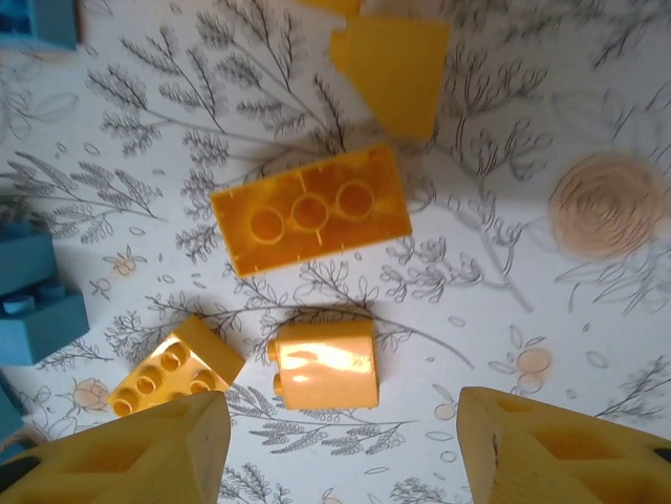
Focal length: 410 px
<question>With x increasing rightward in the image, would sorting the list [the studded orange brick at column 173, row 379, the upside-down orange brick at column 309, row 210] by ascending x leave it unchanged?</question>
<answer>Yes</answer>
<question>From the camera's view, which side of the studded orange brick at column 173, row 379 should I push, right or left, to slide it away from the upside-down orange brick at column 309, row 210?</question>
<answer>Right</answer>
